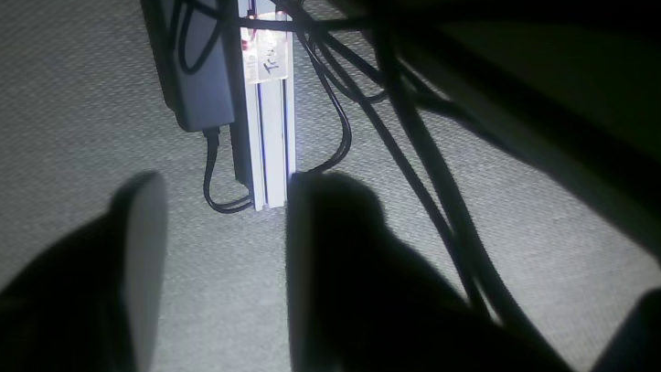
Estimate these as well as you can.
> Please compare the spot at pixel (266,180) and the spot at pixel (157,67) and say which is nearer to the camera.
Between the spot at pixel (266,180) and the spot at pixel (157,67), the one more in the foreground is the spot at pixel (157,67).
> Give me the direct distance from the aluminium post at pixel (267,107) to the spot at pixel (261,183).
Taking depth into account, the aluminium post at pixel (267,107) and the spot at pixel (261,183) are 112 mm apart.
> How far does the spot at pixel (275,53) sit from the spot at pixel (157,67)?
The estimated distance from the spot at pixel (275,53) to the spot at pixel (157,67) is 142 mm.
> What's the distance from my viewpoint to the aluminium post at pixel (267,107)?
The image puts the aluminium post at pixel (267,107) at a depth of 632 mm.
> What depth does the camera see the spot at pixel (275,53) at?
Judging by eye, the spot at pixel (275,53) is 599 mm from the camera.
